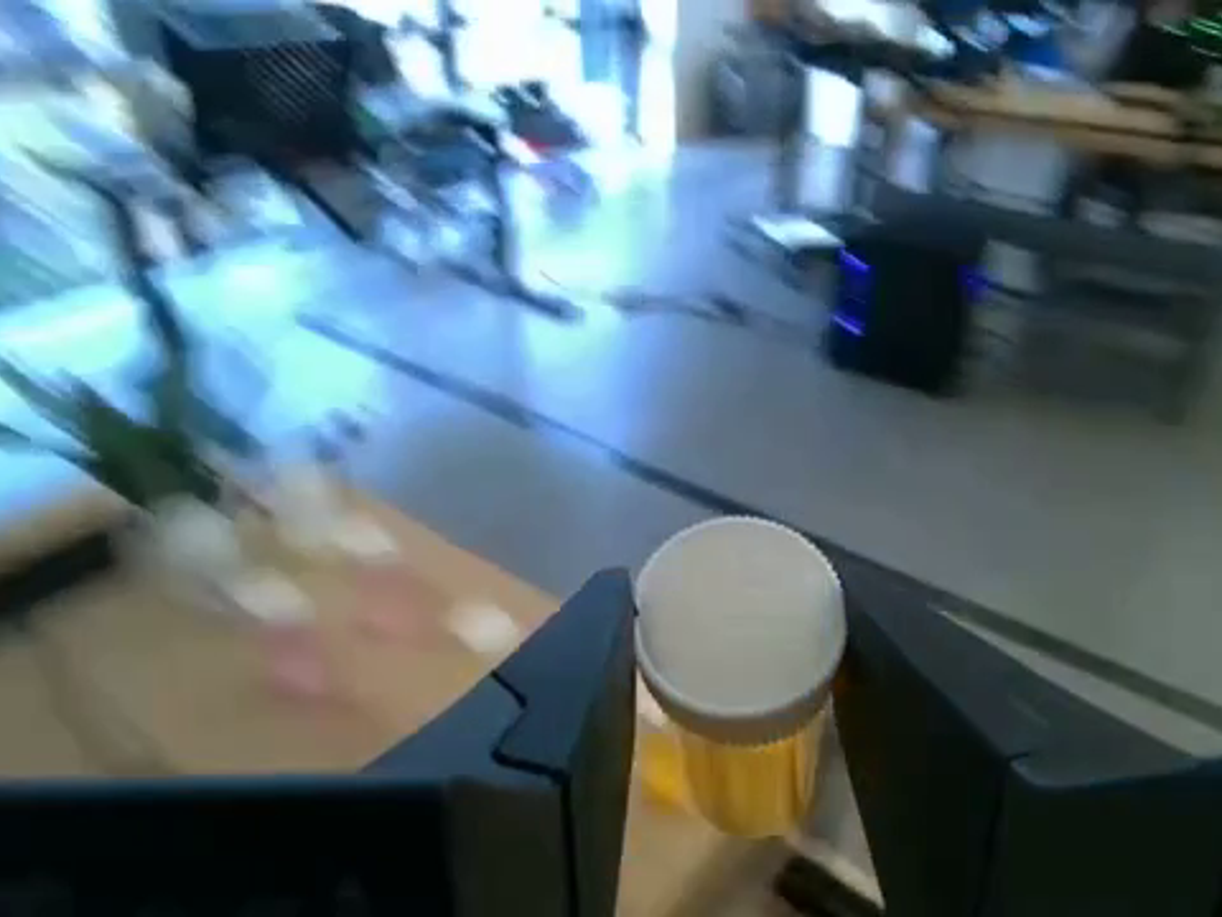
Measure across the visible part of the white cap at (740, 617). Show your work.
Actual size ~ 2.6 cm
Edges: (740, 518), (740, 742)
Size in the image = 742 - 518 = 224 px
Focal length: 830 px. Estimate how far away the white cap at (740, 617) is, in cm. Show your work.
Distance = focal length * actual size / size in the image = 830 * 2.6 / 224 = 9.6 cm
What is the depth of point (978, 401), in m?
2.822
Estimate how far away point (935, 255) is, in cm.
265.8
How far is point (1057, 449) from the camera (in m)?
2.568
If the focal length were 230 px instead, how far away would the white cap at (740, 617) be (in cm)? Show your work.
Distance = focal length * actual size / size in the image = 230 * 2.6 / 224 = 2.7 cm
